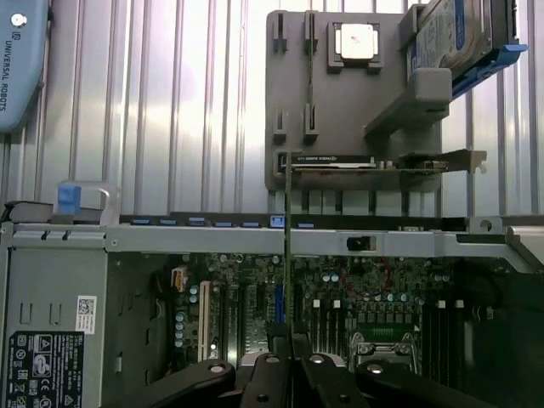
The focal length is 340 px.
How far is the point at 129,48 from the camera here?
405 millimetres

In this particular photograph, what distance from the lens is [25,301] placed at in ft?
0.737

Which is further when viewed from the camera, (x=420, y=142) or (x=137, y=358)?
(x=420, y=142)

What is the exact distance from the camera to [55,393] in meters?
0.222

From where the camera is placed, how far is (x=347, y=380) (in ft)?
0.306

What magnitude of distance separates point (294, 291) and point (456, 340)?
188 mm

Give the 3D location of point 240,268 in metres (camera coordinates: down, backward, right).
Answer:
(0.067, -0.373, -0.035)

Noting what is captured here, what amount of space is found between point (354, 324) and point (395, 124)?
0.220 m

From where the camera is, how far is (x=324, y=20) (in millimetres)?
403

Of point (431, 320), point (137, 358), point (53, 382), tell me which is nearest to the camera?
point (53, 382)

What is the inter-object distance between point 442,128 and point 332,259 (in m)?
0.212

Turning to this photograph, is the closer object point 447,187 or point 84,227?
point 84,227

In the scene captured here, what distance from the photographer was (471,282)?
0.360 metres

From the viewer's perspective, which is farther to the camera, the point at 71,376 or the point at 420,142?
the point at 420,142

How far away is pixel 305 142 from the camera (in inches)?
15.42

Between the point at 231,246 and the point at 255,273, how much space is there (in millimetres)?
156

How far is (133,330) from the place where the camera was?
27.8 centimetres

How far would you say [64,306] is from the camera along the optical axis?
0.225 m

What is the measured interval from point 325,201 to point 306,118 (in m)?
0.099

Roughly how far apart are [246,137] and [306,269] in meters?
0.169

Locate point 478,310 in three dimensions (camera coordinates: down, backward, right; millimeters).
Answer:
(108, -348, 218)

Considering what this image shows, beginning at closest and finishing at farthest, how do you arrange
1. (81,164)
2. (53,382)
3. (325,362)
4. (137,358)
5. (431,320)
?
(325,362), (53,382), (137,358), (431,320), (81,164)

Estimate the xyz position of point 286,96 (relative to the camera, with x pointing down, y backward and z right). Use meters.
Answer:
(-0.132, -0.396, 0.018)
